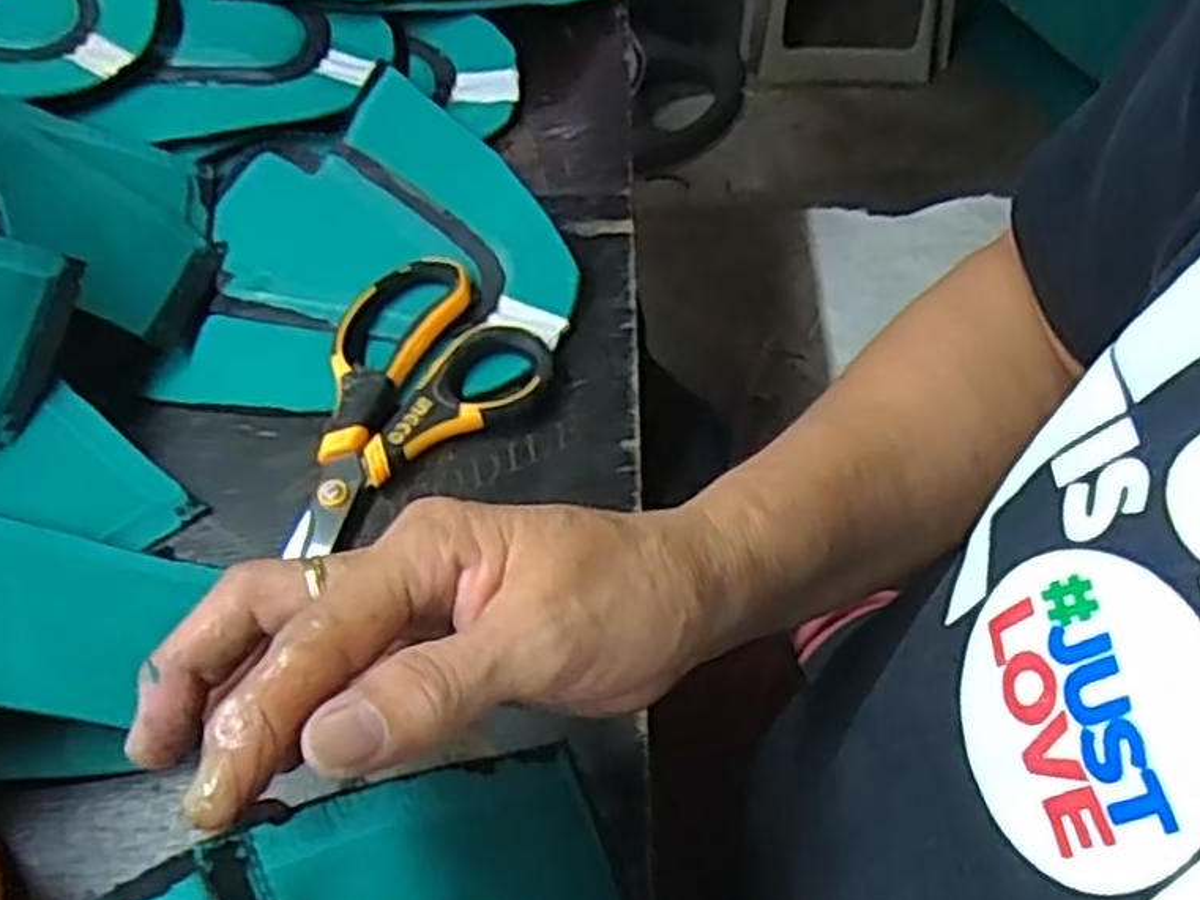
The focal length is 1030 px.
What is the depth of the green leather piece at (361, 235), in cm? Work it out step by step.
Edges: (151, 395), (576, 264)
Real span ≈ 20.3 cm
Span in the image = √((576 - 151)² + (395 - 264)²) = 445 px
Depth = focal length × real span / span in the image = 1030 × 20.3 / 445 = 47.0 cm
